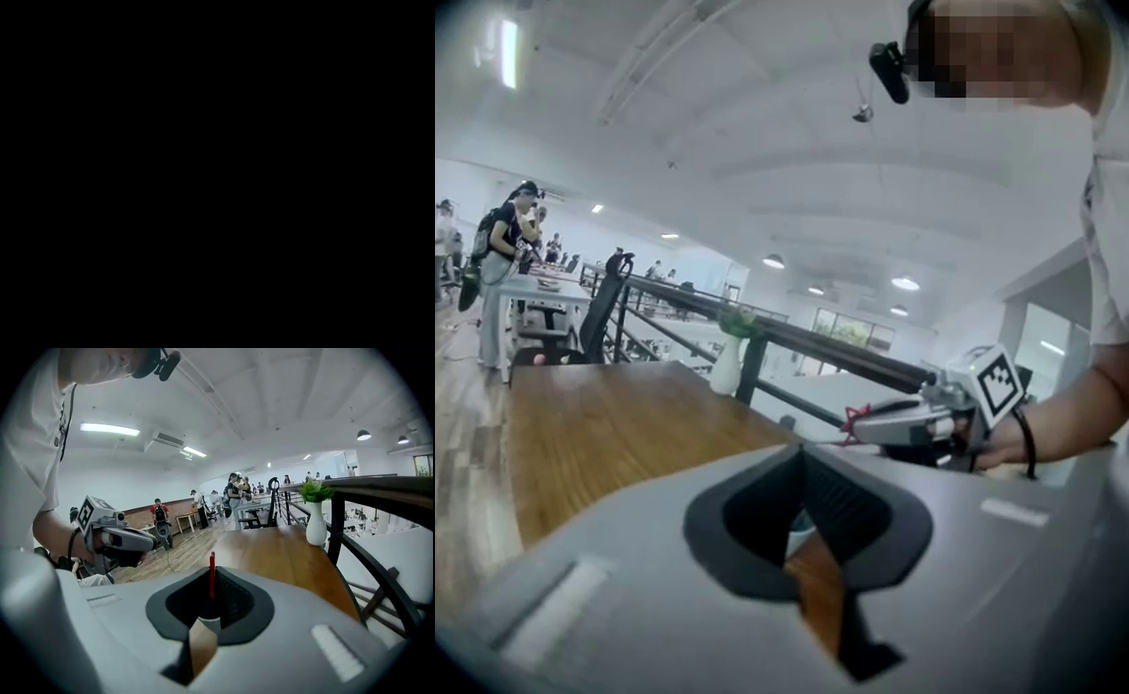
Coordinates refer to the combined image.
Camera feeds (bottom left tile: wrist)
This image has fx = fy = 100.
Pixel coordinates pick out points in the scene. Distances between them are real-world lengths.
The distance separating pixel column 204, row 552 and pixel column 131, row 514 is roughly 8.3 ft.
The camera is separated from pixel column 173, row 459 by 11.9 ft.
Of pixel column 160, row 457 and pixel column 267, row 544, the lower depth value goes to pixel column 267, row 544.
